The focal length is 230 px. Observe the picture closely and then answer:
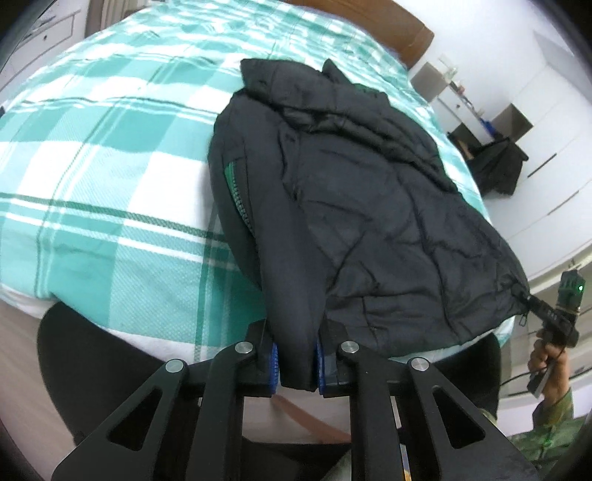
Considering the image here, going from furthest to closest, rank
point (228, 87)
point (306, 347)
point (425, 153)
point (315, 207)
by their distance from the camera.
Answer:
point (425, 153), point (228, 87), point (315, 207), point (306, 347)

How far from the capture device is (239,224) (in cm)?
15.8

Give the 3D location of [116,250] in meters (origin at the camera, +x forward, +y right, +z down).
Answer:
(0.146, -0.144, 0.003)

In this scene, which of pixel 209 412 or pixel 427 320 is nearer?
pixel 209 412

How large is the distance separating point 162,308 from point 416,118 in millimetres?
997

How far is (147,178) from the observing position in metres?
0.179

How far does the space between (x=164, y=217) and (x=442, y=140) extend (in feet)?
3.374

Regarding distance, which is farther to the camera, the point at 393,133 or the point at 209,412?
the point at 393,133

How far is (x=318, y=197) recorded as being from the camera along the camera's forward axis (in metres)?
0.224

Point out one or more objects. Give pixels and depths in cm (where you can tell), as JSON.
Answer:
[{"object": "dark chair", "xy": [496, 163]}, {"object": "black quilted jacket", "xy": [370, 207], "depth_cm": 24.1}]

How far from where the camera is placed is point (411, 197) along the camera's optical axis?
0.285 metres

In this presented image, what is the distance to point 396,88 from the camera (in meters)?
0.913

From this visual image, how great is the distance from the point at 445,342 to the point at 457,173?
675mm

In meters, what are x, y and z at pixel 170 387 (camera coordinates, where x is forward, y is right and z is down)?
(0.054, -0.038, 0.044)

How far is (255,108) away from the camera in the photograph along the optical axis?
243mm

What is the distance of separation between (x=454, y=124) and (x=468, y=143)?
0.521m

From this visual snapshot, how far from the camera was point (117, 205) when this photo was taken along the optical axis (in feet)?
0.513

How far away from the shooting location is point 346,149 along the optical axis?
10.76 inches
